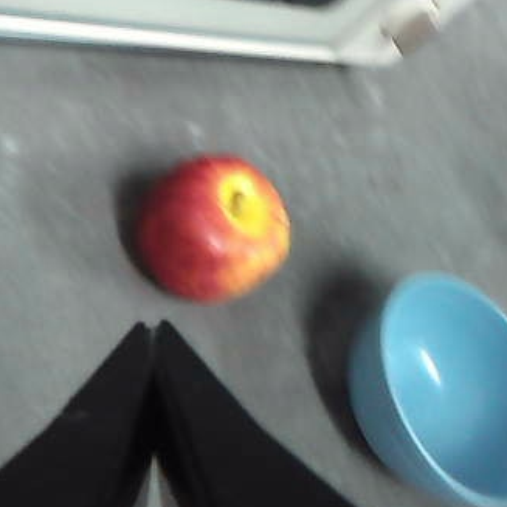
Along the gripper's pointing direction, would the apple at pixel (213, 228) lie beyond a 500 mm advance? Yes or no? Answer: No
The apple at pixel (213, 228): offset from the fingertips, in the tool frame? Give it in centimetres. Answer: right: 2.7 / down: 7.3 / forward: 20.1
